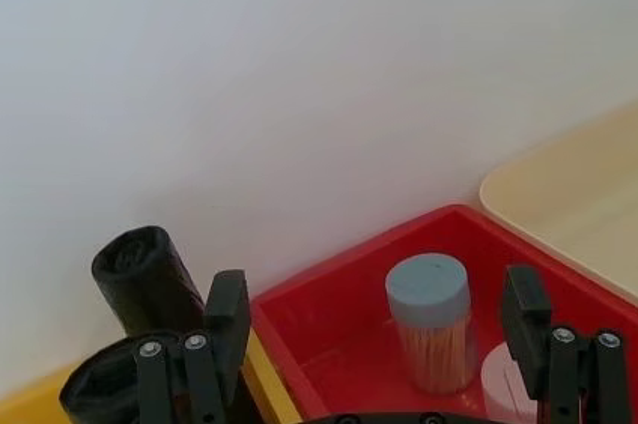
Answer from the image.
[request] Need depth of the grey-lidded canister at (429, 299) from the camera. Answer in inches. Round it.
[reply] 14
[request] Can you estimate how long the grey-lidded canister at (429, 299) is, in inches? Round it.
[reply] 4
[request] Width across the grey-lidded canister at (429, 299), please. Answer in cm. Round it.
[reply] 5
